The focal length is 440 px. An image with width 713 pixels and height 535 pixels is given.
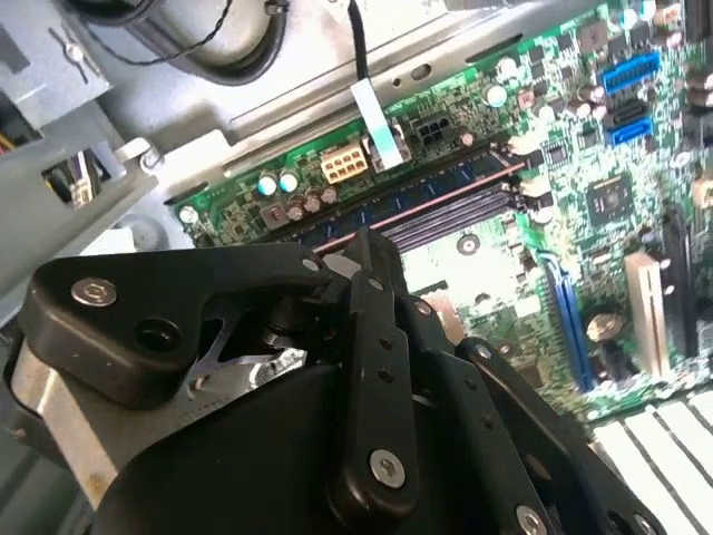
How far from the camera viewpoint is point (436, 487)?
7.0cm

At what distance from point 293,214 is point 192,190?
5.3 cm

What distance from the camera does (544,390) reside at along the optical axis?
0.909 feet

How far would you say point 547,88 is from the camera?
0.621ft

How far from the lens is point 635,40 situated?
0.591 feet

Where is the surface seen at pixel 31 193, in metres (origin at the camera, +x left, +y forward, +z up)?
(0.102, 0.137, 0.023)

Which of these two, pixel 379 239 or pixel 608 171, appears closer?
pixel 379 239

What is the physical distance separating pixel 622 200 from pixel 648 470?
0.165 meters

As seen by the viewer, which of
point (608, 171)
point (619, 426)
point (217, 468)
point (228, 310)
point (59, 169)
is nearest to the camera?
point (217, 468)

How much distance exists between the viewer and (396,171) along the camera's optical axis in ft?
0.667

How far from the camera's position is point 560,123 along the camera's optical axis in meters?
0.197

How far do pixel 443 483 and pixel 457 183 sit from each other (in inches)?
5.11

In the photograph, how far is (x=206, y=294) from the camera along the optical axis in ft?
0.272

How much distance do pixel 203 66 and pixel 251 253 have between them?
121 mm

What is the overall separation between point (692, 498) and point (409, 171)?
0.774 ft

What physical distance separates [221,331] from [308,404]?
0.096ft

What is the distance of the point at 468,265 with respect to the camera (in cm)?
23.1

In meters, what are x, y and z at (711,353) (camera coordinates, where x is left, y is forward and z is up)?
(-0.219, 0.268, -0.054)

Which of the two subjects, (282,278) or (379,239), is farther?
(379,239)

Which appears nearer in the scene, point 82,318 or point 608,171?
point 82,318

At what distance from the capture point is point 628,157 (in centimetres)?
20.6

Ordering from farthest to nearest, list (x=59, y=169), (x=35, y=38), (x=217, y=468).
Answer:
(x=59, y=169) > (x=35, y=38) > (x=217, y=468)

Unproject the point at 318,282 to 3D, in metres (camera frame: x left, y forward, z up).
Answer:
(0.009, 0.108, -0.004)
